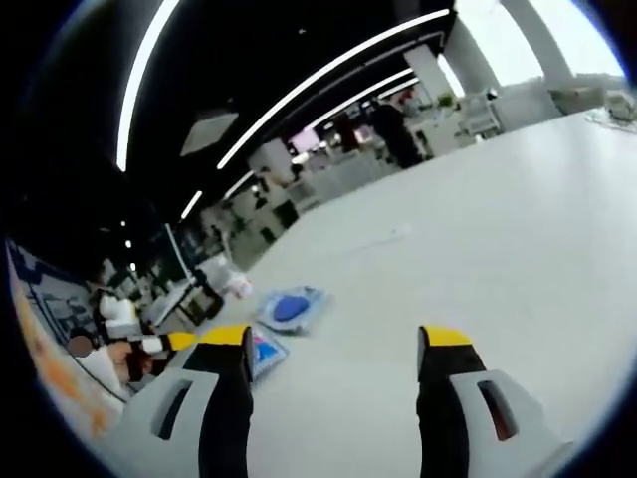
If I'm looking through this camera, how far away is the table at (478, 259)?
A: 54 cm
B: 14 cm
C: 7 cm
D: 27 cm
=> D
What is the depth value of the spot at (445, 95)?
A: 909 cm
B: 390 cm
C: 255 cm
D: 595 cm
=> C
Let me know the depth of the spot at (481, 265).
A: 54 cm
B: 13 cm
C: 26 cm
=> C
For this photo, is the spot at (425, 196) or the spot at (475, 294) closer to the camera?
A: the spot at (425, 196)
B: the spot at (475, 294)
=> B
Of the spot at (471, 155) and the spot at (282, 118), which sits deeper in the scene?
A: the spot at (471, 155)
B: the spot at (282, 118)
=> B
